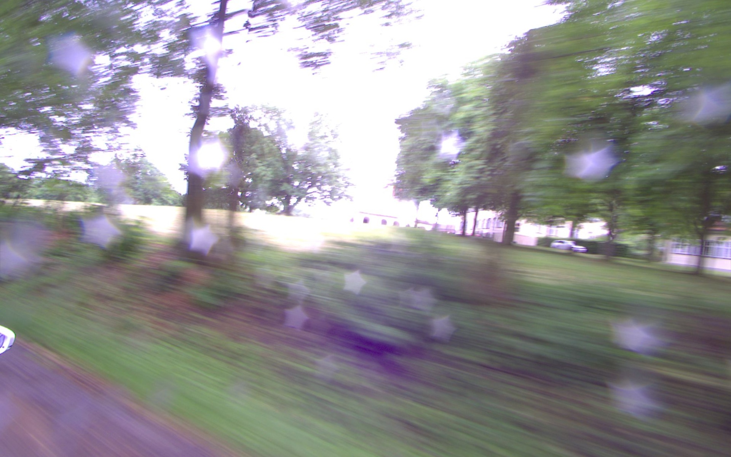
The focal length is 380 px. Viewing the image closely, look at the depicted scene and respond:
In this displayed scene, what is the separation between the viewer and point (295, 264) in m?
6.78

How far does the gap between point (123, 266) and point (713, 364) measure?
840cm

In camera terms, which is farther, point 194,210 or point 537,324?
point 194,210

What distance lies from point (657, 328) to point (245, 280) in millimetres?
5427

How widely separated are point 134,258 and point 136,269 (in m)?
0.27

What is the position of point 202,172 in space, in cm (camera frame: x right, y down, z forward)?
(-305, -118, 694)

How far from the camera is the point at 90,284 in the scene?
22.5ft

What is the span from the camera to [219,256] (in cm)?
598

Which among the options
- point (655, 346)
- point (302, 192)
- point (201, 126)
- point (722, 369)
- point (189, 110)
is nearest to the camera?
point (722, 369)

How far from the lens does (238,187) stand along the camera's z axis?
239 inches

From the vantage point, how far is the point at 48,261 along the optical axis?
8.55m

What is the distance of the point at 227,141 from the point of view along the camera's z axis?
6.03m

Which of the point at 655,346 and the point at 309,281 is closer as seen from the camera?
the point at 655,346

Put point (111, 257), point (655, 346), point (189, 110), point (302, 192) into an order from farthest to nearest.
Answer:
1. point (302, 192)
2. point (111, 257)
3. point (189, 110)
4. point (655, 346)

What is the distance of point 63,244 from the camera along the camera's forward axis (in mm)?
9271

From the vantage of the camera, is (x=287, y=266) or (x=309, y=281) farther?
(x=287, y=266)

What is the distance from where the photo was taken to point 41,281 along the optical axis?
23.5ft

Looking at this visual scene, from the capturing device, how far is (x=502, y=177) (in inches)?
186

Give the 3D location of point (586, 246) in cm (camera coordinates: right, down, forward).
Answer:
(2957, 103, 5075)

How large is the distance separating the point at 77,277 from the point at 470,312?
736 cm

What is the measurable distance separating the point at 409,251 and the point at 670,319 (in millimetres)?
3356

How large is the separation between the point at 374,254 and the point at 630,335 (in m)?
3.29

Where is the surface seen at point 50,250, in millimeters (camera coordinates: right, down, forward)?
(-7459, 258, 8838)
